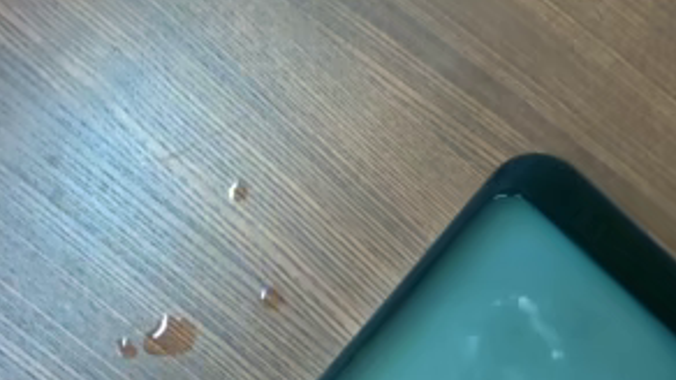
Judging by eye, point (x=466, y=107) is 0.351 m from the camera.
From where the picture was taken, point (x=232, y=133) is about 0.336 m away.
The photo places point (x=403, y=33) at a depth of 0.357 m.
